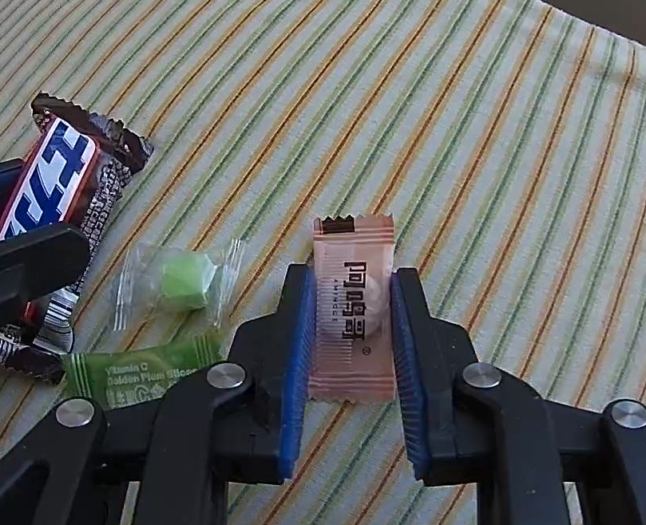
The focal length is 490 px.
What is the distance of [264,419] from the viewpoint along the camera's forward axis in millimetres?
79

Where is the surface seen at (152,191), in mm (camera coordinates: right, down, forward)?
(-52, -20, 143)

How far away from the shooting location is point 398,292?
4.47 inches

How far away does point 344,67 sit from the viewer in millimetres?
152

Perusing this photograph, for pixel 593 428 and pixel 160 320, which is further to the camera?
pixel 160 320

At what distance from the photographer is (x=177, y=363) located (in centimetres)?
12.2

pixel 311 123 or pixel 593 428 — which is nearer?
pixel 593 428

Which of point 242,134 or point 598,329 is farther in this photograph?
point 242,134

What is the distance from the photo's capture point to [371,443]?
120 mm

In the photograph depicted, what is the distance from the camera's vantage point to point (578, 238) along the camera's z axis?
13.1 centimetres

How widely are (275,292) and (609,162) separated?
112 millimetres

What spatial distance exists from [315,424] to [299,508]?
0.02m

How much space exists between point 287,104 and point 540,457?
0.12m

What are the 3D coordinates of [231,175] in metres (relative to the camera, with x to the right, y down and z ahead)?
(-0.027, -0.025, 0.143)

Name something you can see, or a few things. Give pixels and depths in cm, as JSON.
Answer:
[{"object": "pink candy packet", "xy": [353, 309], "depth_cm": 12.6}, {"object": "flat green sachet", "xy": [140, 376], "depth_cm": 12.1}]

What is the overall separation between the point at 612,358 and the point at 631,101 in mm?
91

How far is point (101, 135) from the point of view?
131mm

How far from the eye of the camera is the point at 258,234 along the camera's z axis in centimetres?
13.7
